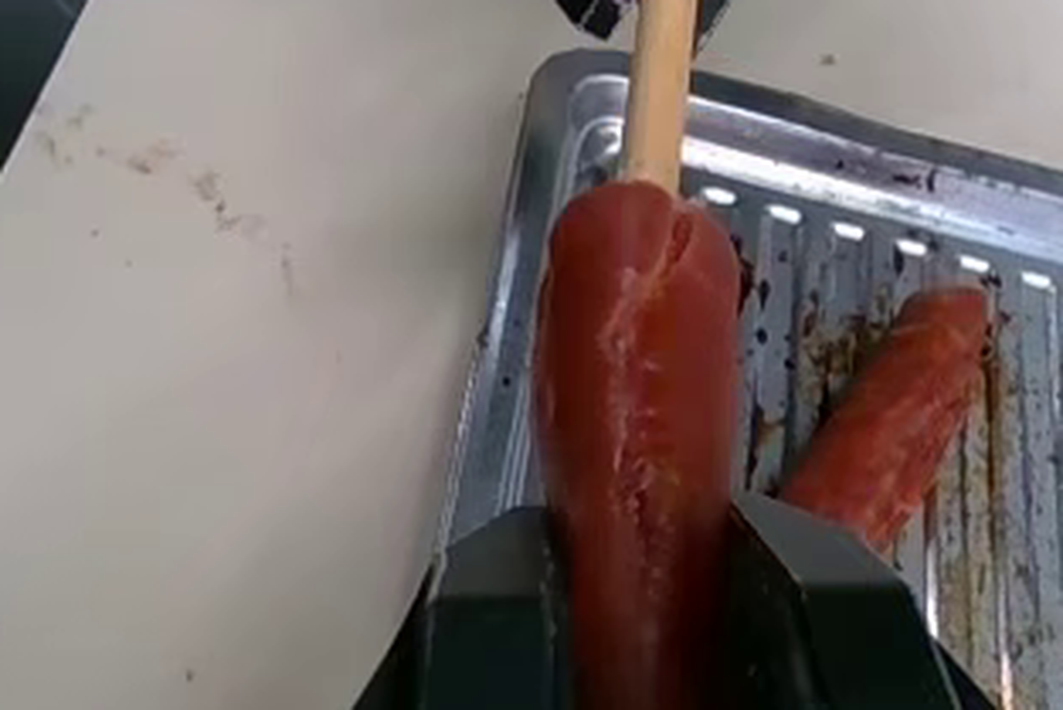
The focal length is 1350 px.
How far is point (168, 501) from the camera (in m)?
0.186
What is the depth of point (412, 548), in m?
0.191
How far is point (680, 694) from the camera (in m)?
0.085
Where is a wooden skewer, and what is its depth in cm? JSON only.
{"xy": [667, 32], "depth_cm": 11.7}
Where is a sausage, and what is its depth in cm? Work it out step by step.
Location: (871, 463)
Edges: (857, 379), (952, 438)
Span in pixels = √((952 - 857)² + (438 - 379)²) = 112 px
True span ≈ 1.7 cm
Depth = focal length · true span / span in pixels = 1350 · 1.7 / 112 = 20.5 cm
